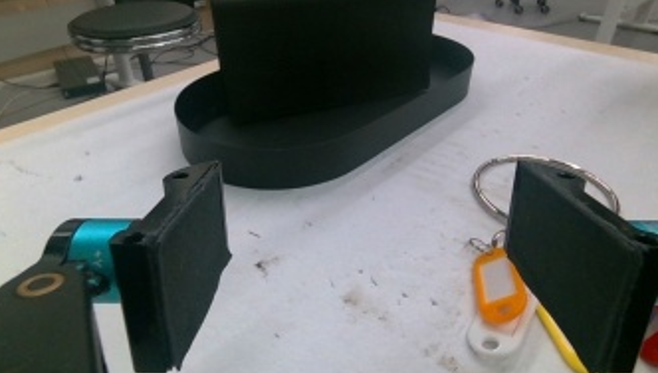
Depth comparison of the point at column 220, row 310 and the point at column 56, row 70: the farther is the point at column 56, row 70.
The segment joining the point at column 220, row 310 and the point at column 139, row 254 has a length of 5.5 in.
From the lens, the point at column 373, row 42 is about 14.3 in away.
